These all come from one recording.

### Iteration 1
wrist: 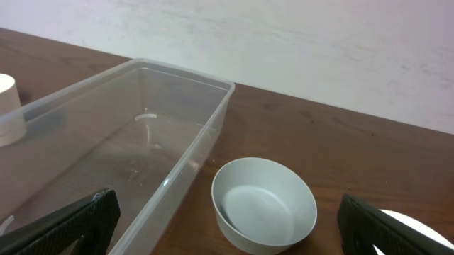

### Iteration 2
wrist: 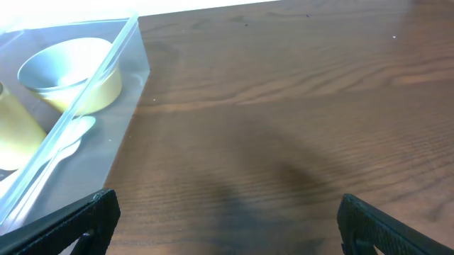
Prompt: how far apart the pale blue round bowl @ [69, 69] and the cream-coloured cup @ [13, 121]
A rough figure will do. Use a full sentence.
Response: The Euclidean distance from the pale blue round bowl @ [69, 69] to the cream-coloured cup @ [13, 121] measures 15 cm.

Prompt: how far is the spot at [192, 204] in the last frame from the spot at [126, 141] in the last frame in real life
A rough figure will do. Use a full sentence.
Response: The estimated distance from the spot at [192, 204] in the last frame to the spot at [126, 141] in the last frame is 13 cm.

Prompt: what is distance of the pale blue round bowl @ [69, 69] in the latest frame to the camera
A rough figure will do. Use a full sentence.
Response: The pale blue round bowl @ [69, 69] in the latest frame is at a depth of 35 cm.

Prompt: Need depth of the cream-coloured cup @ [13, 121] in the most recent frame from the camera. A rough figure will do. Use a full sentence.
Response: The distance from the camera to the cream-coloured cup @ [13, 121] in the most recent frame comes out to 23 cm.

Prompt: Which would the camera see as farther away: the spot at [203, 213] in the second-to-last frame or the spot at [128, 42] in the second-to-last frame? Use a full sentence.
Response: Comparing the spot at [128, 42] in the second-to-last frame and the spot at [203, 213] in the second-to-last frame, the more distant object is the spot at [128, 42] in the second-to-last frame.

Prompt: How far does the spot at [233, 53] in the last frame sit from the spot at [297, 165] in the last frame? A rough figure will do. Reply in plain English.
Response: Straight-line distance, the spot at [297, 165] in the last frame to the spot at [233, 53] in the last frame: 24 cm.

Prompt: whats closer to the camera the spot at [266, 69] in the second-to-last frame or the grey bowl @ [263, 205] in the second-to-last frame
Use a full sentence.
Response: Depth-wise, of the spot at [266, 69] in the second-to-last frame and the grey bowl @ [263, 205] in the second-to-last frame, the nearer is the grey bowl @ [263, 205] in the second-to-last frame.

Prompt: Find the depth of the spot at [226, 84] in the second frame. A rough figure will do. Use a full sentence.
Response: The camera sees the spot at [226, 84] in the second frame at a depth of 35 cm.

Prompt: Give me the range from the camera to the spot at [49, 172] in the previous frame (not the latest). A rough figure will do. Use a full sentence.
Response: The distance from the camera to the spot at [49, 172] in the previous frame (not the latest) comes out to 29 cm.

